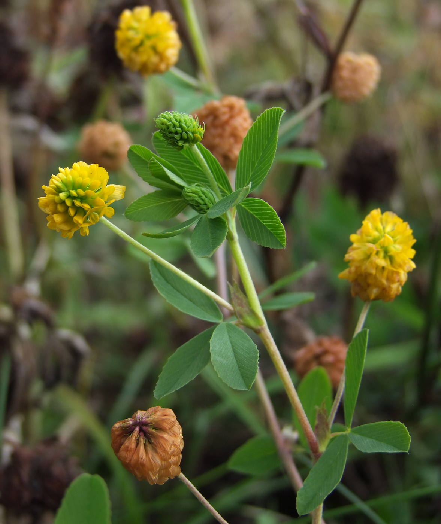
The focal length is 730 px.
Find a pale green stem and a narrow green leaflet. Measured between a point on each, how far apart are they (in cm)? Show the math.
Pale green stem: pixel (268, 337), depth: about 13.3 cm
Narrow green leaflet: pixel (354, 373), depth: about 13.7 cm
Gap in the image plane: about 1.8 cm
Depth gap = 13.7 - 13.3 = 0.4 cm
Distance = sqrt(gap in the image plane^2 + depth gap^2) = sqrt(1.8^2 + 0.4^2) = 1.8 cm
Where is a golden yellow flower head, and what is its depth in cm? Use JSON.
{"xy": [379, 257], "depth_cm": 13.9}
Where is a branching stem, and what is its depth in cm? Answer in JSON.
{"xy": [166, 264], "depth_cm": 12.9}
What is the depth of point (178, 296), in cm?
14.9
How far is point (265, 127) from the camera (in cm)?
13.5
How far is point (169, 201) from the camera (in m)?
0.140
